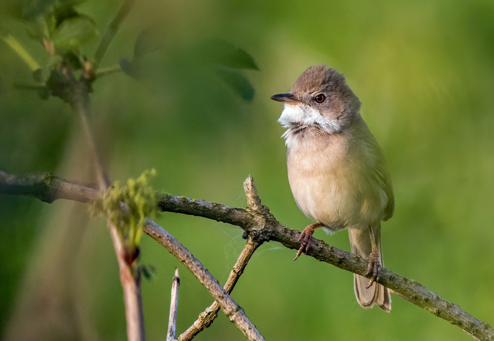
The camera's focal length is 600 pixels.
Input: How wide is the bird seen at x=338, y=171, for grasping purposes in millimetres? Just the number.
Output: 44
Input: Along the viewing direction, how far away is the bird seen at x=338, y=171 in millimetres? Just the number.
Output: 263
